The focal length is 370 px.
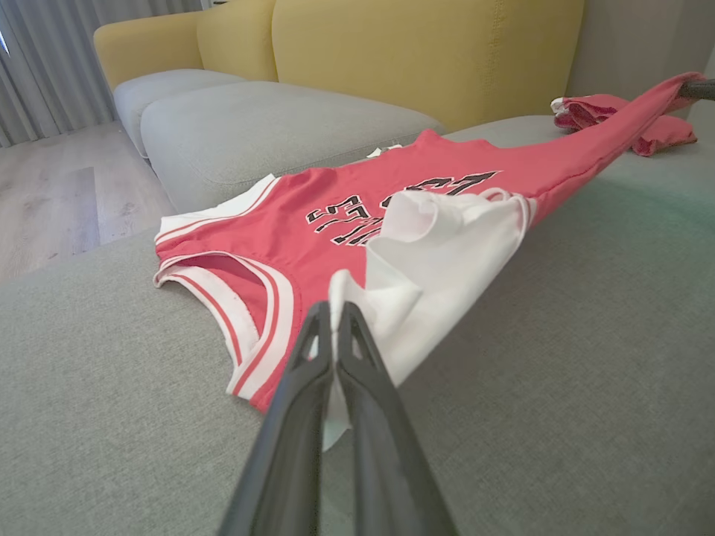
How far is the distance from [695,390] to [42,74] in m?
3.852

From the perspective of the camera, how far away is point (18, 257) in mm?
1134

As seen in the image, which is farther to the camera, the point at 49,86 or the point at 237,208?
the point at 49,86

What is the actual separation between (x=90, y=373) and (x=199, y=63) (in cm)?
273.0

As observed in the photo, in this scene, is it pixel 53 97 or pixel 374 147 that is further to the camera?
pixel 53 97

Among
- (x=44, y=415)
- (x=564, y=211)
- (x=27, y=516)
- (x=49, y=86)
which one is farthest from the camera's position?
(x=49, y=86)

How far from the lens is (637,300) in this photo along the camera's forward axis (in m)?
0.260

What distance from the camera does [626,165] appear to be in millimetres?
435

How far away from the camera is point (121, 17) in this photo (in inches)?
107.06

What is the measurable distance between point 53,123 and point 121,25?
3.851 ft

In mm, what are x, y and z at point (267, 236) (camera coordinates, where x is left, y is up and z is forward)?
(80, 28, 318)

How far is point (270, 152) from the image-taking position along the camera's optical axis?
0.671m

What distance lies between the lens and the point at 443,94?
0.864m

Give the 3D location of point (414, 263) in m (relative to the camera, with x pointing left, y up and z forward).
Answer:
(-0.022, 0.002, 0.142)

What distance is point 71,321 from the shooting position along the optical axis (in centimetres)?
25.9

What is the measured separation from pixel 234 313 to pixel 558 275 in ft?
0.779

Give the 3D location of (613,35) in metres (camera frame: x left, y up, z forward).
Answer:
(-0.557, 0.508, 0.818)

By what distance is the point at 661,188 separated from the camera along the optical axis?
0.388 metres

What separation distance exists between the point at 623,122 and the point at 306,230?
0.852 feet

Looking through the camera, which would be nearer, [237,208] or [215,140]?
[237,208]

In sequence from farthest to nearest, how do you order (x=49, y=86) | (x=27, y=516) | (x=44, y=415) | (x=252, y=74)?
(x=49, y=86) → (x=252, y=74) → (x=44, y=415) → (x=27, y=516)

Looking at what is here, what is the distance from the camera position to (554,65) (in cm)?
84.2

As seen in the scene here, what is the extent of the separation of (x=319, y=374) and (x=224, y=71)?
2422 mm
